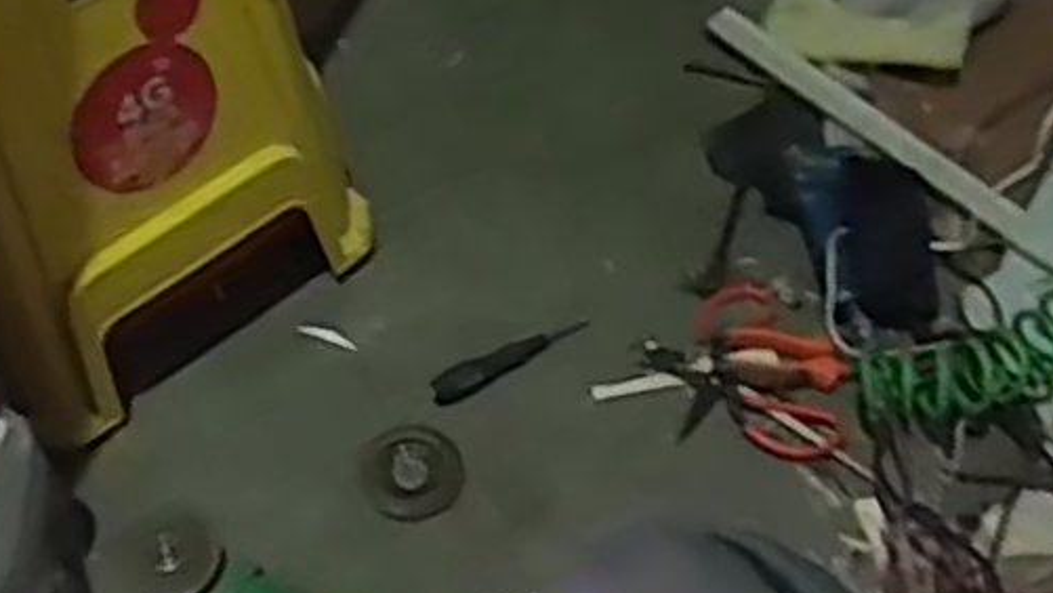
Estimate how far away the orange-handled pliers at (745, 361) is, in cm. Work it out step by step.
Edge pixels: (641, 346), (850, 371)
Physical size across the view ≈ 17.5 cm
Apparent size = √((850 - 641)² + (371 - 346)²) = 210 px
Focal length ≈ 1310 px
Depth = focal length × physical size / apparent size = 1310 × 17.5 / 210 = 109.2 cm
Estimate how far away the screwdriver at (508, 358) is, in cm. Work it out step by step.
Edge pixels: (432, 397), (586, 320)
Physical size across the view ≈ 14.6 cm
Apparent size = √((586 - 432)² + (397 - 320)²) = 172 px
Depth = focal length × physical size / apparent size = 1310 × 14.6 / 172 = 111.2 cm
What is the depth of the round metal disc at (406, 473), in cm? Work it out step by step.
Edge pixels: (360, 473), (465, 473)
Physical size across the view ≈ 8.4 cm
Apparent size = 465 - 360 = 105 px
Depth = focal length × physical size / apparent size = 1310 × 8.4 / 105 = 104.8 cm
